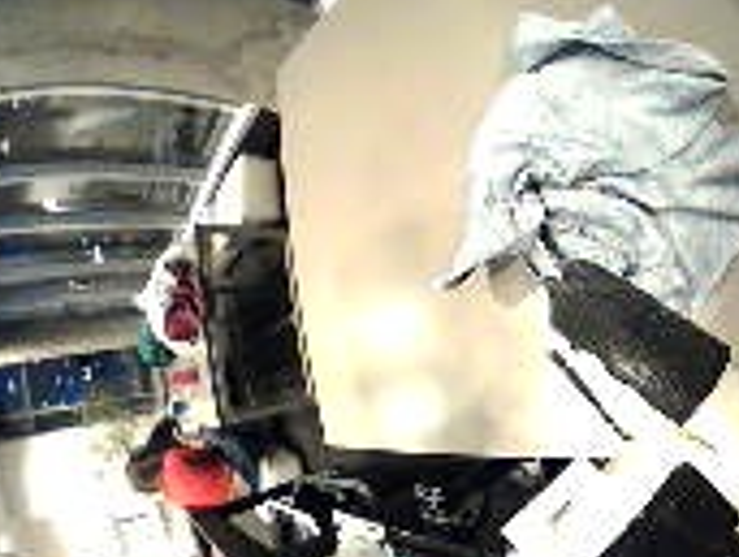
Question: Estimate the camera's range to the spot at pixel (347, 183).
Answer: 56.4 centimetres

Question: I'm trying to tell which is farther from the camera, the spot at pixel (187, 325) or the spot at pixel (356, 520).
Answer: the spot at pixel (187, 325)

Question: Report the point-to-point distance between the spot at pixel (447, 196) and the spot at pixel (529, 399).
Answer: 25.6 centimetres

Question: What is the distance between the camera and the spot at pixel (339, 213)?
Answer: 57.5 centimetres

